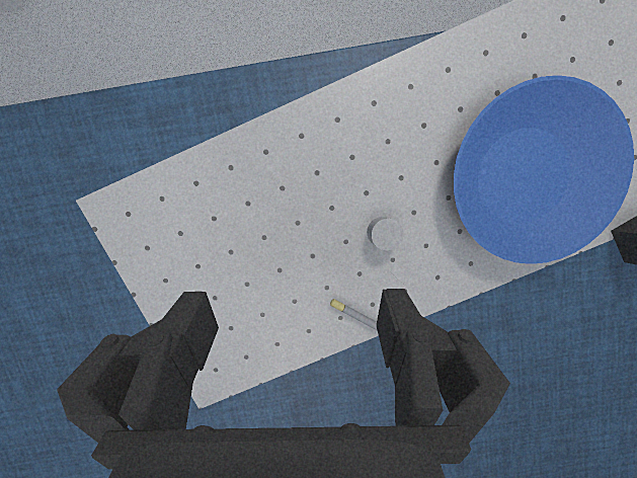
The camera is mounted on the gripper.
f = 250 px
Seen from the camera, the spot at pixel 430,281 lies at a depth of 23.1 centimetres.
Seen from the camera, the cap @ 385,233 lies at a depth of 20.5 centimetres.
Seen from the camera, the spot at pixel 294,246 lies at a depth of 22.3 centimetres.
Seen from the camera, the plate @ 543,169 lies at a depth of 21.4 centimetres.
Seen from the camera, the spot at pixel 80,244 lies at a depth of 21.9 centimetres.
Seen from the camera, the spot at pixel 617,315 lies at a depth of 24.2 centimetres.
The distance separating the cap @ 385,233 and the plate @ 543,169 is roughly 14.9 centimetres.
